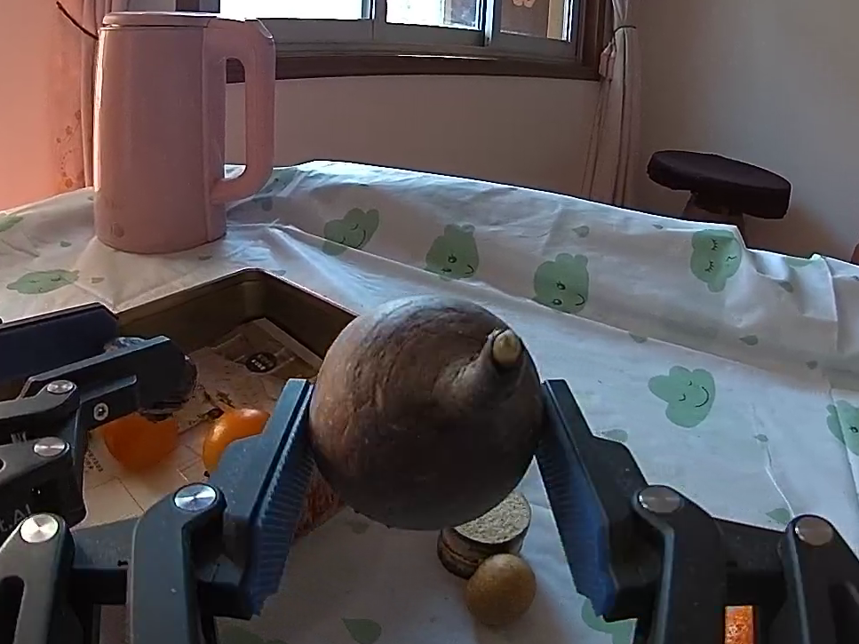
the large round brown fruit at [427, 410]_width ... 4.4 cm
